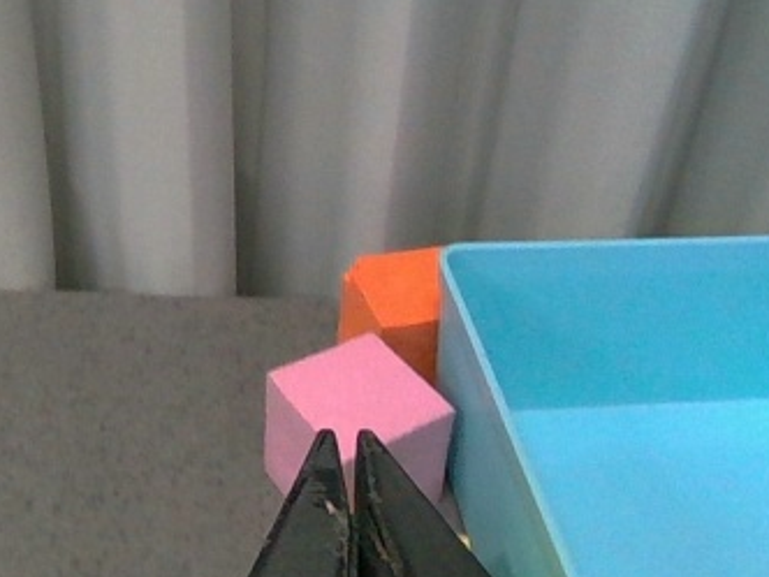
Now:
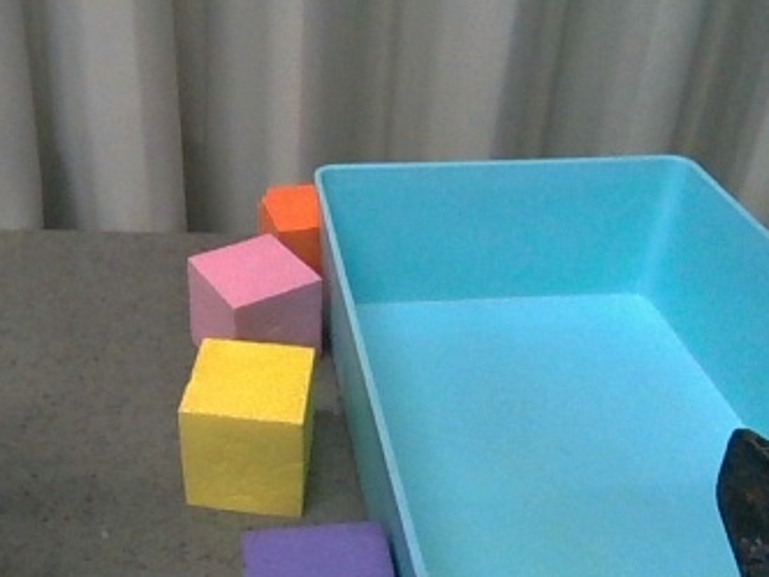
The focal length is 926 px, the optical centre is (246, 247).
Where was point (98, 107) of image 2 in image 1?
[131, 141]
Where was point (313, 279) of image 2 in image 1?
[442, 407]
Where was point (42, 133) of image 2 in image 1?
[56, 167]
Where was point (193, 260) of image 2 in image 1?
[274, 375]
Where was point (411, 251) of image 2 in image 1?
[549, 347]
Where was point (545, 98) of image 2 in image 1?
[694, 132]
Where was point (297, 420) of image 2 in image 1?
out of view
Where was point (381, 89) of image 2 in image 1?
[486, 116]
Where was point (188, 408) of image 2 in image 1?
out of view
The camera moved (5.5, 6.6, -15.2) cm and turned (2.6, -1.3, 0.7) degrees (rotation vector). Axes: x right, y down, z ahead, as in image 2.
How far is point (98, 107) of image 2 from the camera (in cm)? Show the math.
In image 1: (131, 141)
Lens distortion: small
Without the rotation = (131, 141) rotated by (-2.6, 1.3, -0.7) degrees = (152, 185)
Shift in y = 185 - 107 = 78 px
Pixels from centre = 185 - 247 = -62 px
Depth = (focal length * move down - pixels from centre * move ahead) / shift = (926 * 6.6 - (-62) * (-15.2)) / 78 = (6111.6 - 942.4) / 78 = 5169.2 / 78 = 66.3 cm
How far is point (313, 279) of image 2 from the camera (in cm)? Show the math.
In image 1: (442, 407)
Lens distortion: small
Without the rotation = (442, 407) rotated by (-2.6, 1.3, -0.7) degrees = (468, 449)
Shift in y = 449 - 279 = 170 px
Pixels from centre = 449 - 247 = 202 px
Depth = (focal length * move down - pixels from centre * move ahead) / shift = (926 * 6.6 - 202 * (-15.2)) / 170 = (6111.6 - (-3070.4)) / 170 = 9182 / 170 = 54.0 cm
